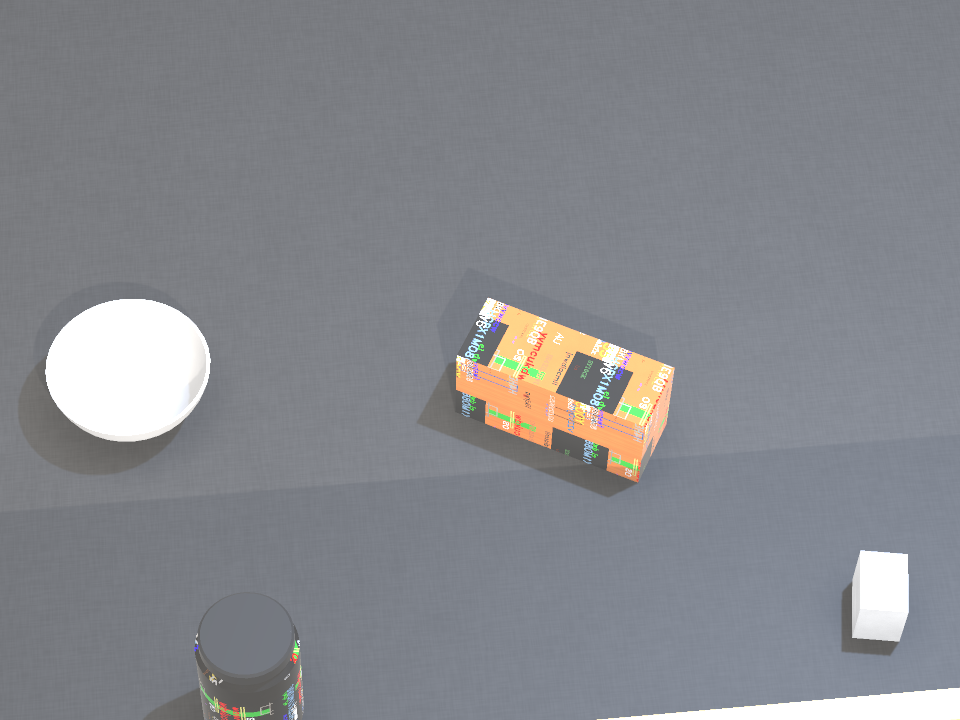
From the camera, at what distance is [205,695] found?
2.085 m

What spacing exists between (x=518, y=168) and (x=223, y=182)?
0.863ft

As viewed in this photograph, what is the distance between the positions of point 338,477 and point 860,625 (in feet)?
1.457

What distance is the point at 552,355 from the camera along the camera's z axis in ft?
7.362

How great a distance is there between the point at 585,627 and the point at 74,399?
469 millimetres

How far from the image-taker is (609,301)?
7.816 feet

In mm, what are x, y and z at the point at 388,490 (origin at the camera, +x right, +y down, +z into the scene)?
(-76, 108, 2272)

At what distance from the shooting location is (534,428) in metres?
2.282

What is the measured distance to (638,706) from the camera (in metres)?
2.167

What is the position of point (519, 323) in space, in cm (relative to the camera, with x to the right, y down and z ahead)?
(3.2, -3.0, 226.1)

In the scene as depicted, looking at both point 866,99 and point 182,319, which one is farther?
point 866,99

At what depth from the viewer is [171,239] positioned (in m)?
2.408

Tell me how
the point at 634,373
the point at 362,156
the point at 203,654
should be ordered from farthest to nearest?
the point at 362,156, the point at 634,373, the point at 203,654

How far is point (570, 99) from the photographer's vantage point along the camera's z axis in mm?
2505

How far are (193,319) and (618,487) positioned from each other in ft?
1.299

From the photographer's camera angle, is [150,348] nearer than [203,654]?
No

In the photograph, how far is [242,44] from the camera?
8.309 feet

